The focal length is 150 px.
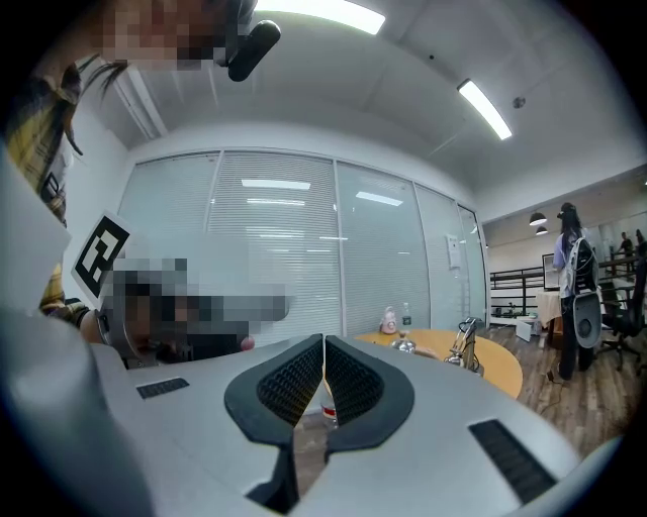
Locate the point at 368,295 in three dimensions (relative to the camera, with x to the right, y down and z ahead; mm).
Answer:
(383, 324, 1293)

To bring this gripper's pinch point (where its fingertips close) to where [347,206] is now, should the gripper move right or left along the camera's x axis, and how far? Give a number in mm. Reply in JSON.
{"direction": "right", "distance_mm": 214}

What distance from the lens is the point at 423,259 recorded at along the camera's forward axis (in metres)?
1.569

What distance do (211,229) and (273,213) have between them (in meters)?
0.497

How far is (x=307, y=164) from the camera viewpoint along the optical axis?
130.9cm

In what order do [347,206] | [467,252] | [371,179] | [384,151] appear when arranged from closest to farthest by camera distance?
[347,206] < [371,179] < [384,151] < [467,252]

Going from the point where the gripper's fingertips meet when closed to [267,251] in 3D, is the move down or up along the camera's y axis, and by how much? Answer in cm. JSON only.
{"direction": "up", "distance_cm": 10.2}

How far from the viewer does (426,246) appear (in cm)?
160.9

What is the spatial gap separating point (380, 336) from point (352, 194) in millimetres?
1265

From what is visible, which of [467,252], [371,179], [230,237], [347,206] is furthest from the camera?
[467,252]

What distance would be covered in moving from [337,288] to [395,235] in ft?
2.732

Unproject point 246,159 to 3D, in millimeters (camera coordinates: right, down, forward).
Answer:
(-708, -899, 1147)

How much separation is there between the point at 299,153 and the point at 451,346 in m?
1.904

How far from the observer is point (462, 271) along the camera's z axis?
184.0 centimetres

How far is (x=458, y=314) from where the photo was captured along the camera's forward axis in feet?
5.610

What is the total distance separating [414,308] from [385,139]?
7.284 ft

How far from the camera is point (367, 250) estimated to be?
1351 millimetres

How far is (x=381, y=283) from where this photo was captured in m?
1.352

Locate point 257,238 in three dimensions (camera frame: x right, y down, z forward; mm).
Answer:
(-508, -148, 1091)

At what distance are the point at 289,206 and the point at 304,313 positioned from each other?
860 mm

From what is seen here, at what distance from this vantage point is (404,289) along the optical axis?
1429mm

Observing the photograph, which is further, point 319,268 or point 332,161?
point 332,161

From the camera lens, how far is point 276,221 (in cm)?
115.2

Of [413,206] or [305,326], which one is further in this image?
[413,206]

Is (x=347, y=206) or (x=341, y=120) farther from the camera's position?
(x=341, y=120)

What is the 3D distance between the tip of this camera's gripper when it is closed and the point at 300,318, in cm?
108.6

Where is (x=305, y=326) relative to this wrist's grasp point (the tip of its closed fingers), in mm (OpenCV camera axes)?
(-137, 467, 996)
